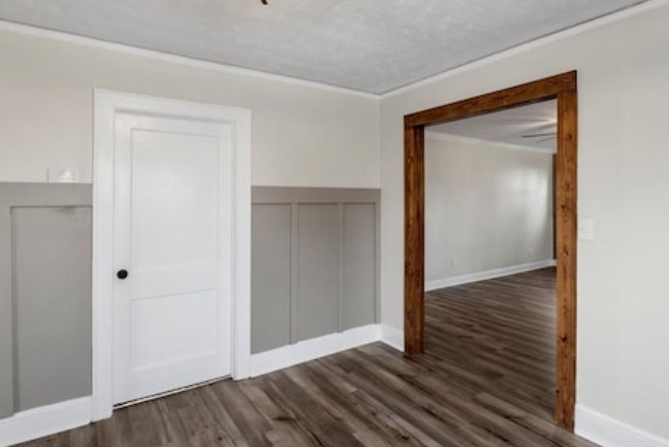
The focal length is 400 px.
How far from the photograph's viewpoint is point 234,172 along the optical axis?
10.6 feet

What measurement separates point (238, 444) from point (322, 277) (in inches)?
59.5

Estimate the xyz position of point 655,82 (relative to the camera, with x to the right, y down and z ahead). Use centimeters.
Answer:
(171, -75, 196)

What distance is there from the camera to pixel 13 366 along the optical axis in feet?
8.36

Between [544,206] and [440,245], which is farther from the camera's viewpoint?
[544,206]

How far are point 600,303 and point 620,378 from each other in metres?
0.41

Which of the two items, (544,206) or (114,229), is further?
(544,206)

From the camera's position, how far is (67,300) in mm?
2666

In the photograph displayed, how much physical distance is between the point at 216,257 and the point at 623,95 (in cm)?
297

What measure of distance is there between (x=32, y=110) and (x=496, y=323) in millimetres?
4613

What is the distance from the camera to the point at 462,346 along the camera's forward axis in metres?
3.88

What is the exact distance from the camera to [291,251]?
11.5ft

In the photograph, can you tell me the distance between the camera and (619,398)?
223 centimetres

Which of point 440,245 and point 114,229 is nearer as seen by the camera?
point 114,229

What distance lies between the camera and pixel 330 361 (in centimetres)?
362

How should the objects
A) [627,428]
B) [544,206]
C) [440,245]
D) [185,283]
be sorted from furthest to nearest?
[544,206] → [440,245] → [185,283] → [627,428]

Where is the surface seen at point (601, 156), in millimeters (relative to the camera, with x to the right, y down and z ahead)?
(1574, -396, 2211)

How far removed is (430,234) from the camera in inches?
242

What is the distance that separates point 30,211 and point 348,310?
2.54m

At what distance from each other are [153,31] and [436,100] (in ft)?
7.11

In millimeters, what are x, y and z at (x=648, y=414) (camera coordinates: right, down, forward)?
(1700, 1028, 2118)

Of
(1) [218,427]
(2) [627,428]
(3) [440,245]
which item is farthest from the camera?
(3) [440,245]

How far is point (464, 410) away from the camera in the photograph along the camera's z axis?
2760mm
